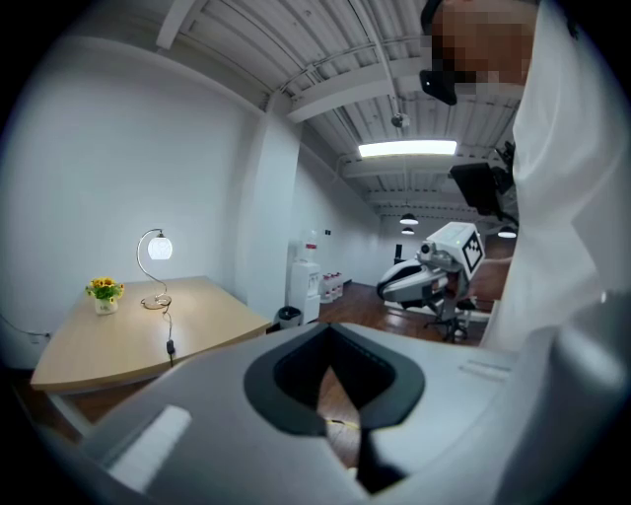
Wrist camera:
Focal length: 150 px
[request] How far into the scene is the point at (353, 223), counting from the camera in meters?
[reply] 3.95
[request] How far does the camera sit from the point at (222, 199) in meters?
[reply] 1.24
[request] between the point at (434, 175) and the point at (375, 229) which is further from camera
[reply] point at (375, 229)
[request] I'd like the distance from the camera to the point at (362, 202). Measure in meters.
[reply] 4.42
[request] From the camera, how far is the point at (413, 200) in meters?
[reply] 3.75
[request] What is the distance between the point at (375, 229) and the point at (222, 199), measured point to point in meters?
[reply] 5.70
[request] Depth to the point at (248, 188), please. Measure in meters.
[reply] 1.33
